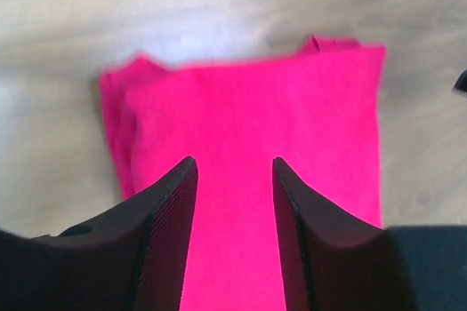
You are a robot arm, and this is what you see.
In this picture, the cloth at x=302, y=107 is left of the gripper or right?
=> Right.
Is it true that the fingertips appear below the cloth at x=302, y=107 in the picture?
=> Yes.
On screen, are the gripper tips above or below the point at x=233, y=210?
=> Above.
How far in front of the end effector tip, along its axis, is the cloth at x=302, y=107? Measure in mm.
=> 107 mm.
